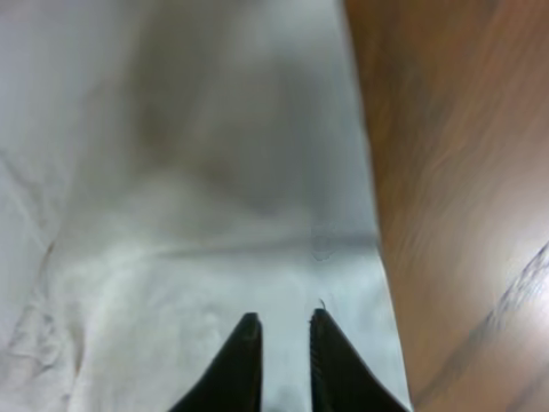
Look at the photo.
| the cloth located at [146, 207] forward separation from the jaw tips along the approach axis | 5.8 centimetres. |
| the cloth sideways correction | Left: 5.3 centimetres. |
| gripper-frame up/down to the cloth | Up: 1.0 centimetres. |
